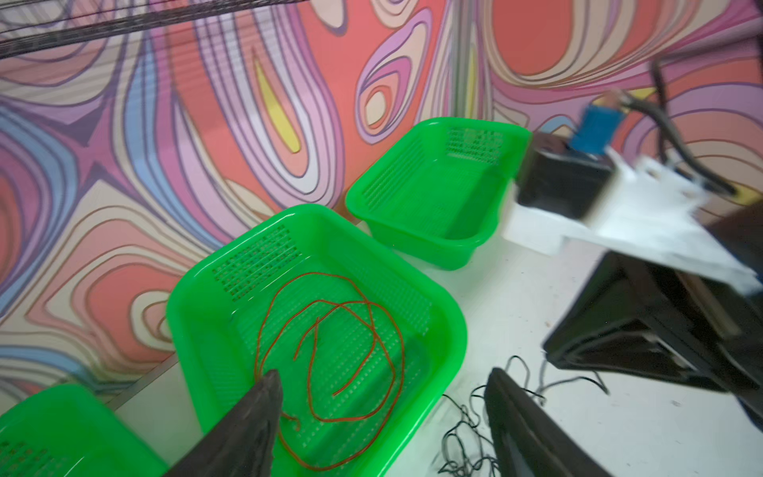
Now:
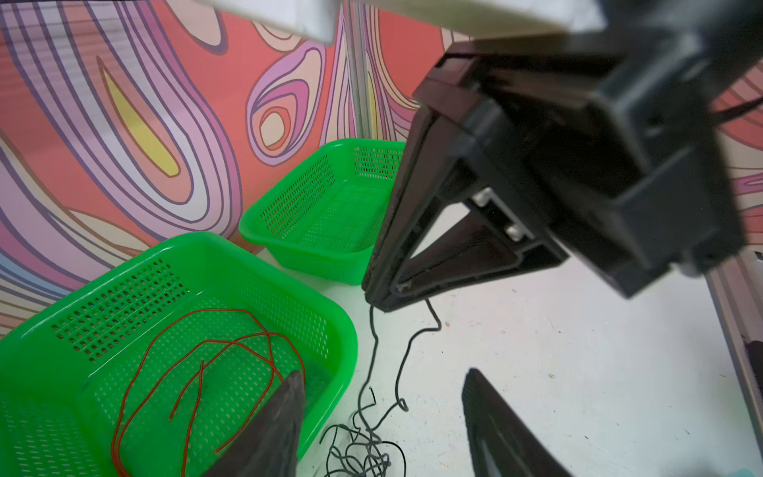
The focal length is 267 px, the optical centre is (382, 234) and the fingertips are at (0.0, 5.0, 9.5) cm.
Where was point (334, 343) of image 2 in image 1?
[440, 326]
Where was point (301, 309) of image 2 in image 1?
[406, 288]
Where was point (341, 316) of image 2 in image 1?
[451, 304]
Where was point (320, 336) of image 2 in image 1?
[422, 315]
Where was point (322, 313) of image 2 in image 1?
[430, 296]
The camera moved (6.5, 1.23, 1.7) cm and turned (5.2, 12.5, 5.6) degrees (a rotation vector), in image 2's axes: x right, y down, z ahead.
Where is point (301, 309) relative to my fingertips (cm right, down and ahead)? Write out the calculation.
Match in image 1: (406, 288)
Lens distortion: small
Corrected for the turn = (406, 288) rotated by (-5.2, -12.5, -5.6) degrees = (354, 314)
Parallax in x = 354 - 301 = 53 px
Pixels from centre = 354 - 382 = -28 px
Depth = (focal length · move right - pixels from centre · move ahead) / parallax = (267 · 6.5 - (-28) · 1.7) / 53 = (1735.5 - (-47.6)) / 53 = 1783.1 / 53 = 33.6 cm
Right of the camera ≈ -10.2 cm
Down from the camera ≈ 8.8 cm
Offset = (right, down, depth) - fingertips = (-10.2, 8.8, 33.6) - (0.0, 5.0, 9.5) = (-10.2, 3.8, 24.1) cm
Would the fingertips close on that exact spot? no
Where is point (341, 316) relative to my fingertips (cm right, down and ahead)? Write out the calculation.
Match in image 1: (451, 304)
Lens distortion: small
Corrected for the turn = (451, 304) rotated by (-5.2, -12.5, -5.6) degrees = (400, 323)
Parallax in x = 400 - 341 = 59 px
Pixels from centre = 400 - 382 = 18 px
Depth = (focal length · move right - pixels from centre · move ahead) / parallax = (267 · 6.5 - 18 · 1.7) / 59 = (1735.5 - 30.6) / 59 = 1704.9 / 59 = 28.9 cm
Right of the camera ≈ -4.5 cm
Down from the camera ≈ 8.3 cm
Offset = (right, down, depth) - fingertips = (-4.5, 8.3, 28.9) - (0.0, 5.0, 9.5) = (-4.5, 3.3, 19.4) cm
Would the fingertips close on that exact spot? no
